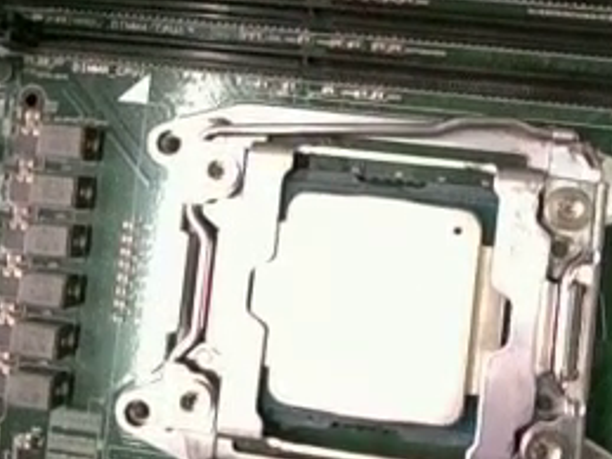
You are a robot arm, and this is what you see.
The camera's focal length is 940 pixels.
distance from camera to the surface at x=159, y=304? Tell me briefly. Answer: Around 195 millimetres.
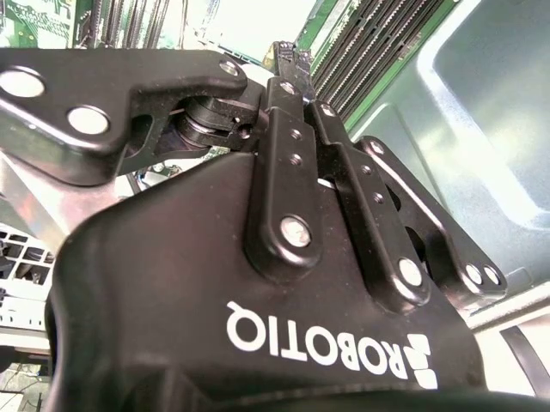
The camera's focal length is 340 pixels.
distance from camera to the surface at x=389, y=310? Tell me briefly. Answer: Around 78 millimetres.
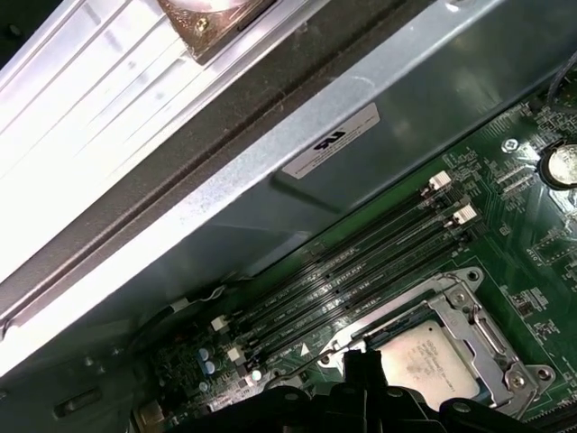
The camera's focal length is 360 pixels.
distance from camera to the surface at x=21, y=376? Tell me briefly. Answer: Around 145 millimetres.
